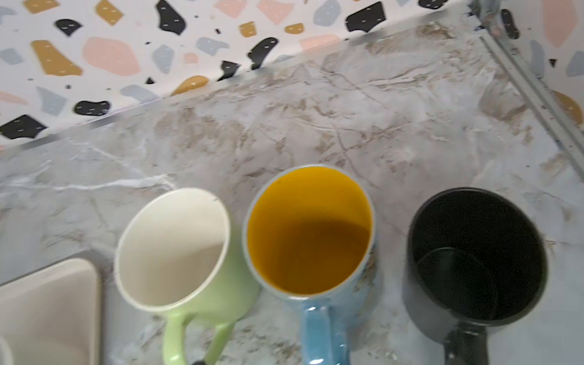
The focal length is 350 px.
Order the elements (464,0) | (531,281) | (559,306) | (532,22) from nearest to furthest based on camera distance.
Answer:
(531,281) < (559,306) < (532,22) < (464,0)

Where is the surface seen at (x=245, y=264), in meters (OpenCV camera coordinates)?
(-0.033, 0.056, 0.259)

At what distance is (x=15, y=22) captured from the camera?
0.412 m

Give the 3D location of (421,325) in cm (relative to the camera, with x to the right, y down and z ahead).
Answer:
(9.9, 10.1, 25.2)

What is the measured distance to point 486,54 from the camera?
0.389 meters

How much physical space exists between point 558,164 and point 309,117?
0.261m

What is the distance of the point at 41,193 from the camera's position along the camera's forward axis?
0.450 meters

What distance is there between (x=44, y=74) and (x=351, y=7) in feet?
1.292

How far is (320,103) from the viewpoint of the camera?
1.358 feet

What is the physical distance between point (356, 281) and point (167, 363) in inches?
4.89

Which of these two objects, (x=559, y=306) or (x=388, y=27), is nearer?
(x=559, y=306)

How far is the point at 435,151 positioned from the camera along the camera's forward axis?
34.4 centimetres

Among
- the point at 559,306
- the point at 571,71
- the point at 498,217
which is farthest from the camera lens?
the point at 571,71

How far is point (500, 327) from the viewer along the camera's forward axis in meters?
0.179

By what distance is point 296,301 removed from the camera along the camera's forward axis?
19.4 cm

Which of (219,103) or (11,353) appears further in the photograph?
(219,103)

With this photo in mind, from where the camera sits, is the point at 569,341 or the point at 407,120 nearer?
the point at 569,341

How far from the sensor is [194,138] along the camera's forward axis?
43.5cm

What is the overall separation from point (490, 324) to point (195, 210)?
0.695 ft

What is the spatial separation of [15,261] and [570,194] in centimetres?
56.8

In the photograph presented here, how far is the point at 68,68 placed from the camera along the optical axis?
460 mm

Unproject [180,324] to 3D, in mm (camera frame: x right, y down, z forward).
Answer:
(-69, 83, 227)
